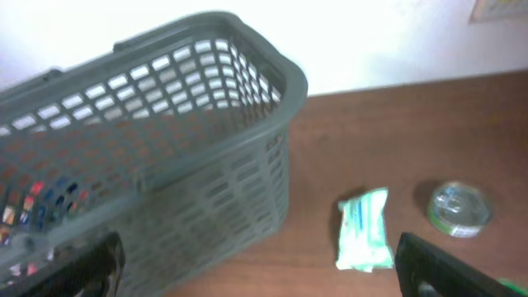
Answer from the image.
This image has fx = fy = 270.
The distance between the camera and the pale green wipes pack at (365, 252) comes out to 0.367 metres.
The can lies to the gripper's right.
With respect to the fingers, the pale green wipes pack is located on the right.
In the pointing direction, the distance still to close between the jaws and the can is 0.246 metres.
